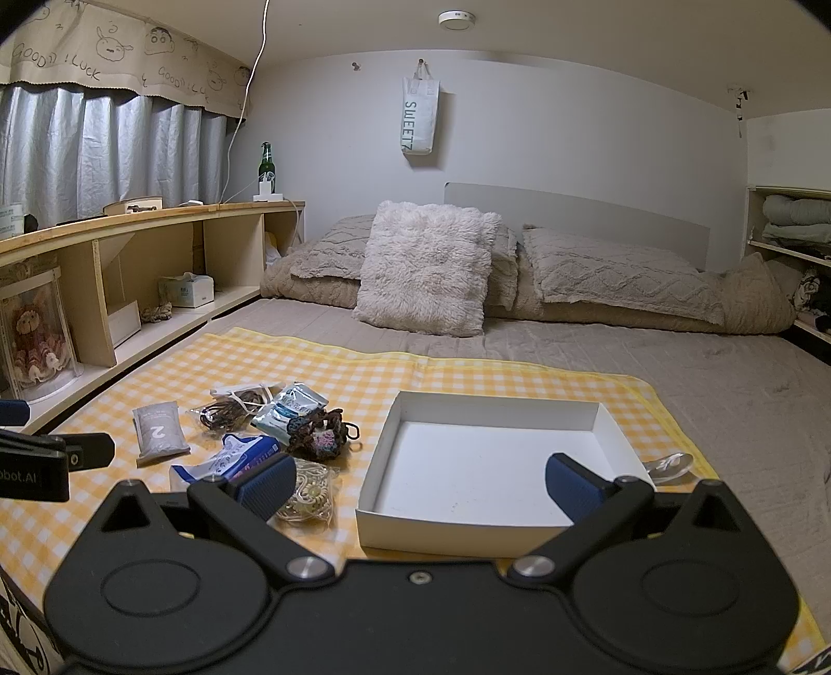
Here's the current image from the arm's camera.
Is the green bottle at (266, 167) lost if only the right half of the frame is kept? Answer in JSON.

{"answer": "yes"}

Measuring x from the photo's centre, increasing to the left, is the green bottle at (266, 167)'s horizontal error positive or negative? Answer in JSON.

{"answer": "positive"}

